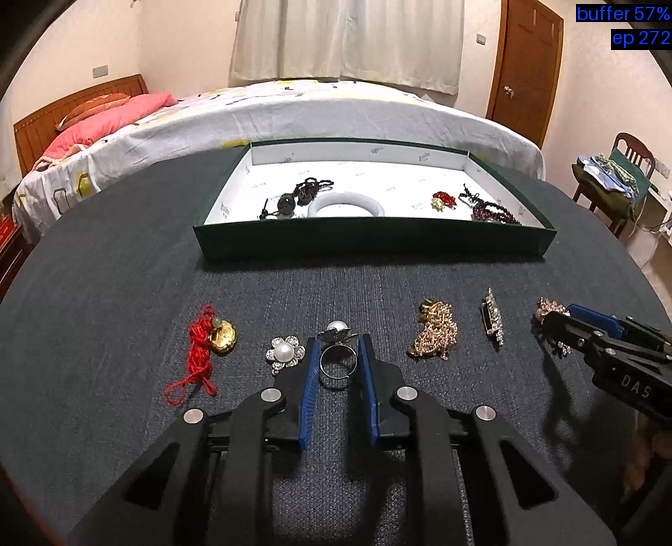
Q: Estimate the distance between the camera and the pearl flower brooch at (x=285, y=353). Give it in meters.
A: Approximately 0.130 m.
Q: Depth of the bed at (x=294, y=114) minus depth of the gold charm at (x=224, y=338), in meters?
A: Approximately 0.337 m.
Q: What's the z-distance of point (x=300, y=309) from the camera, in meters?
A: Approximately 0.160 m.
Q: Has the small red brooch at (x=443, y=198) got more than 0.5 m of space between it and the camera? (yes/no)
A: No.
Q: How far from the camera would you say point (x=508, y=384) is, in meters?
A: Approximately 0.124 m.
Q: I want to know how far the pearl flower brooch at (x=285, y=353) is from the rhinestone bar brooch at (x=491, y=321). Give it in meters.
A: Approximately 0.133 m.
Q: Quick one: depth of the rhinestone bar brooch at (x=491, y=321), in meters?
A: Approximately 0.150 m.
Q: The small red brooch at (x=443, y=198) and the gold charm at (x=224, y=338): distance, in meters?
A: Approximately 0.254 m.
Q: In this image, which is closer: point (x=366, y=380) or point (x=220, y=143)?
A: Point (x=366, y=380).
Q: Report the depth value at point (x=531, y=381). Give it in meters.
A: Approximately 0.124 m.
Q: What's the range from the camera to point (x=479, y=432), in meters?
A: Approximately 0.055 m.
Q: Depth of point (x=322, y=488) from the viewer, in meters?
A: Approximately 0.089 m.
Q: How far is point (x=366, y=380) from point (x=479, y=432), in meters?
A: Approximately 0.046 m.
